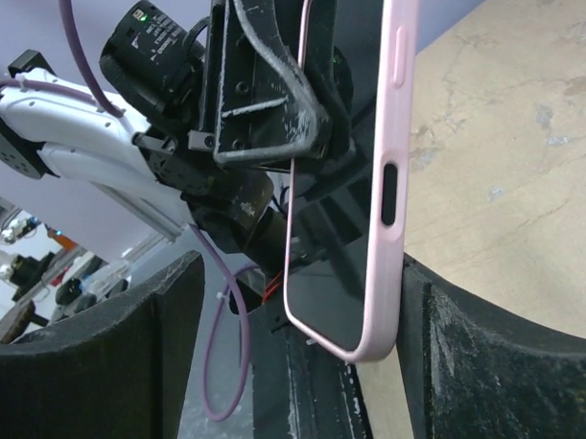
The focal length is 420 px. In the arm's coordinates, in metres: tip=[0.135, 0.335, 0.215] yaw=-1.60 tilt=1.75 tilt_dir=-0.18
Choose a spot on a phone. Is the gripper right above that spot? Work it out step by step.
Phone: pixel (336, 219)
Going straight down, the gripper lands at: (314, 275)
Error right in the picture ≈ 0.020 m
Error up in the picture ≈ 0.005 m
Picture right, in the arm's axes = (cos(yaw), sin(yaw)) = (cos(-1.60), sin(-1.60)) = (-0.029, -1.000)
Picture up, in the arm's axes = (-sin(yaw), cos(yaw)) = (1.000, -0.029)
Move = error right * picture right + error up * picture up = 0.020 * (-0.029, -1.000) + 0.005 * (1.000, -0.029) = (0.004, -0.020) m
Goal = tip + move = (0.135, 0.335) + (0.004, -0.020) = (0.139, 0.315) m
Distance to move = sqrt(0.004^2 + (-0.020)^2) = 0.02040 m
Lined up (within 0.02 m)? 0.02040 >= 0.02, so no
